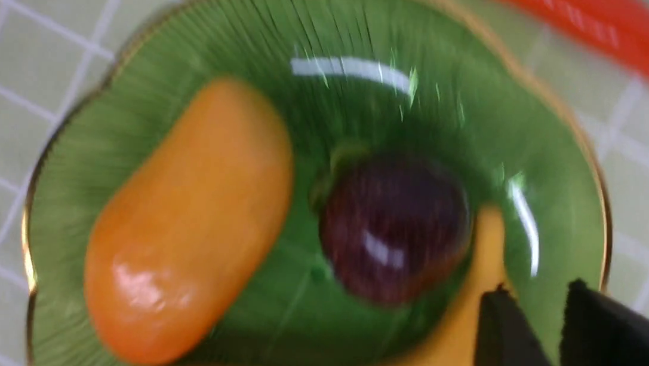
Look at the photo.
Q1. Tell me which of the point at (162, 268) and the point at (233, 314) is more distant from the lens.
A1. The point at (233, 314).

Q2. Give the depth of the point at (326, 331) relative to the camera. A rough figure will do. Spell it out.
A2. Twenty-six centimetres.

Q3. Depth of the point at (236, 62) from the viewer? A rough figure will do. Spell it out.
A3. Twenty-five centimetres.

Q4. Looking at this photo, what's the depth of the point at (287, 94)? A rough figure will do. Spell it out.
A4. Twenty-six centimetres.

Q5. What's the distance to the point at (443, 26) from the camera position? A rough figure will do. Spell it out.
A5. Twenty-three centimetres.

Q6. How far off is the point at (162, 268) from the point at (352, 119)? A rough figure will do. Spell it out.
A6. Eleven centimetres.

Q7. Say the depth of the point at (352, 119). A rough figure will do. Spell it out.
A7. Twenty-six centimetres.

